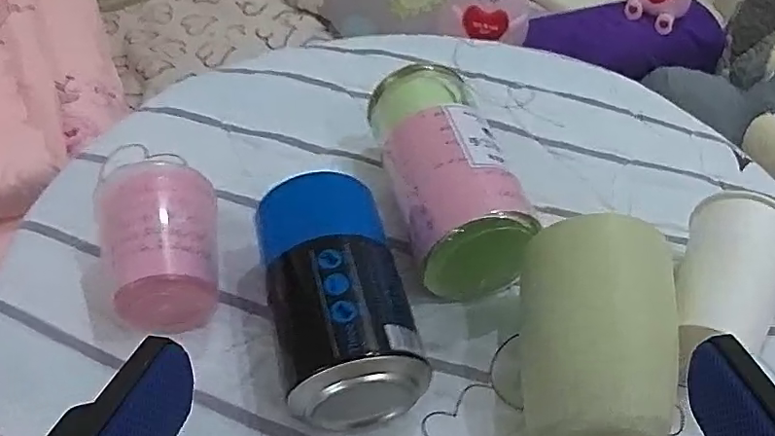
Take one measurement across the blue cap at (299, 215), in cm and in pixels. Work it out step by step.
Physical size ≈ 5.9 cm
Opposite edges: (256, 224), (374, 202)
Apparent size = √((374 − 256)² + (224 − 202)²) = 120 px
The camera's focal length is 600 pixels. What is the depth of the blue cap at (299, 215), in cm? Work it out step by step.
Depth = focal length × physical size ÷ apparent size = 600 × 5.9 ÷ 120 = 29.5 cm
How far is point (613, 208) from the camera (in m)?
0.382
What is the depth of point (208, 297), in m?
0.272
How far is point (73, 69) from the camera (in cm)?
84.6
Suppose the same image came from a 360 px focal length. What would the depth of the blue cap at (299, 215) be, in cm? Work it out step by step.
Depth = focal length × physical size ÷ apparent size = 360 × 5.9 ÷ 120 = 17.7 cm
